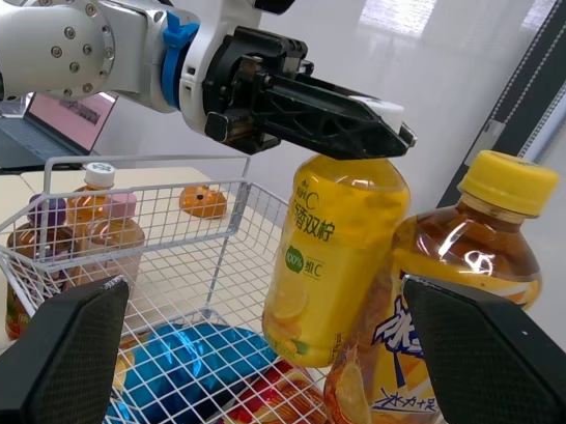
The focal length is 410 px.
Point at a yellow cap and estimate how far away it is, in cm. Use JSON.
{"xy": [503, 180], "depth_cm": 15.4}
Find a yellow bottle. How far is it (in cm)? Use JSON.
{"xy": [349, 204], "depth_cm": 20.0}
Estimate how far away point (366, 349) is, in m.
0.211
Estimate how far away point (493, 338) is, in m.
0.070
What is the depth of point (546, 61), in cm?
59.1
